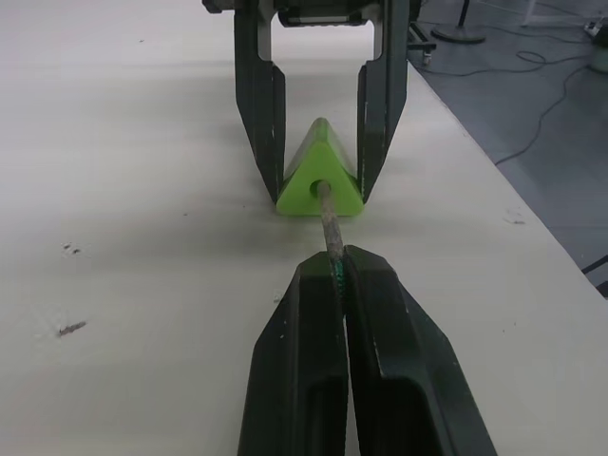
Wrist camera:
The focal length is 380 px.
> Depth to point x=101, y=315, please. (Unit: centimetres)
11.3 centimetres
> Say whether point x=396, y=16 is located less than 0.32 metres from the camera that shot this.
Yes
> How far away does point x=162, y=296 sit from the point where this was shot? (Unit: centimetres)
11.8 centimetres
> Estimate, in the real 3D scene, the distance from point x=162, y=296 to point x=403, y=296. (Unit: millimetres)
78 millimetres
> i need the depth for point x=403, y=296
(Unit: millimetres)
73 millimetres
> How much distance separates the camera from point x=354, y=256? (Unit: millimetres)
88 millimetres
